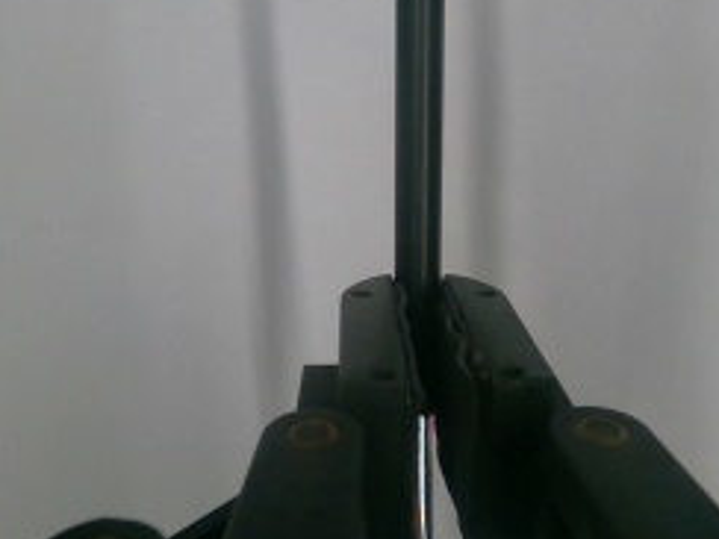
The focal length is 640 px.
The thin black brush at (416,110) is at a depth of 3.3 inches.
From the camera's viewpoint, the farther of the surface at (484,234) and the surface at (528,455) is the surface at (484,234).
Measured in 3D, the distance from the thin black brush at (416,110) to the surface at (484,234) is 3.5 inches.
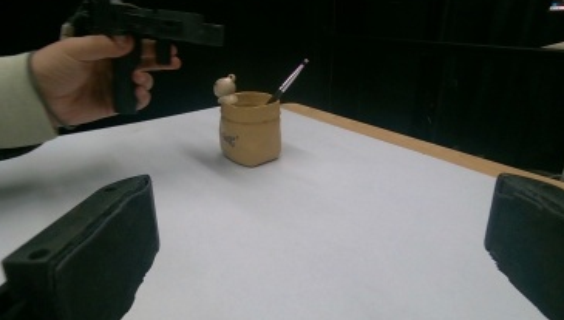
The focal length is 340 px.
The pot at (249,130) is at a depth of 15.8 inches.
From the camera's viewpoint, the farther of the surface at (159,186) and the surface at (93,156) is the surface at (93,156).
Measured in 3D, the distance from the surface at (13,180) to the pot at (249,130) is 10.8 inches.
